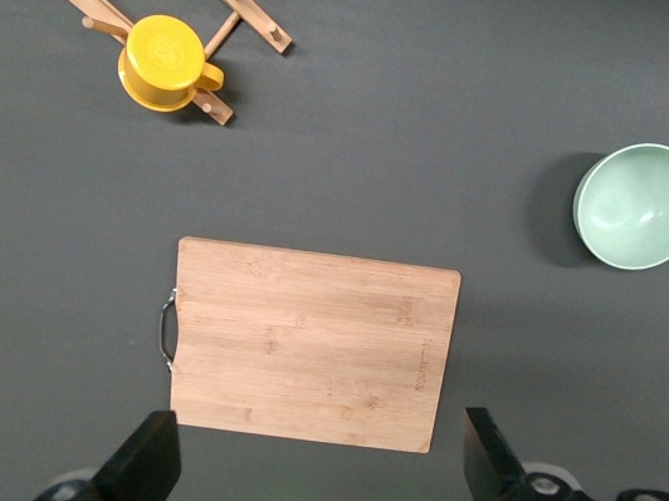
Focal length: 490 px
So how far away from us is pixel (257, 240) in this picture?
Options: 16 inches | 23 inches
23 inches
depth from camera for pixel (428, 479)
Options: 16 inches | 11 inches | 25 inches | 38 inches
25 inches
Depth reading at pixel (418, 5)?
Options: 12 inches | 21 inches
21 inches
